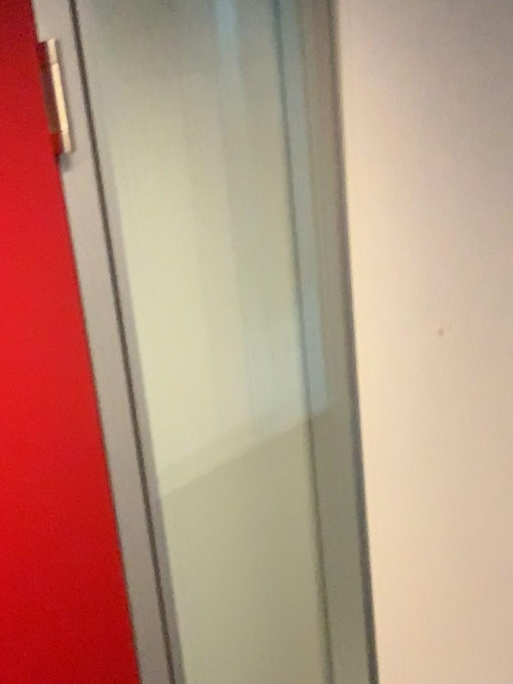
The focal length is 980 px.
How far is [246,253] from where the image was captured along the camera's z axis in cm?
154

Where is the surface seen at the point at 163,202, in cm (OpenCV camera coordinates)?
(-13, -20, 139)

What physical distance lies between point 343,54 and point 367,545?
32.5 inches

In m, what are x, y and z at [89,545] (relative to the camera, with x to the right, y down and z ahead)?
(-0.21, 0.26, 1.25)

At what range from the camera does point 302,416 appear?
5.52 ft

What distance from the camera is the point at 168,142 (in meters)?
1.38

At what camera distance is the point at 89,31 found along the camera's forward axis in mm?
1144

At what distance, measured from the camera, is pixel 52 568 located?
1.20 metres

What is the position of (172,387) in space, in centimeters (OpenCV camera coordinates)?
(-12, 7, 144)

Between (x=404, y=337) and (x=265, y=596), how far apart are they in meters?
0.51

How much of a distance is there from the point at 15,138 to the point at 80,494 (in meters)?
0.44

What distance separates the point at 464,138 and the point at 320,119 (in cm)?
36

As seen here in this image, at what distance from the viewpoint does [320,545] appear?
1732 mm

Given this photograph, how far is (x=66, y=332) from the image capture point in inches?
46.5

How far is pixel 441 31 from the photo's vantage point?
5.40 ft

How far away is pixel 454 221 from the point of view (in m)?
1.77
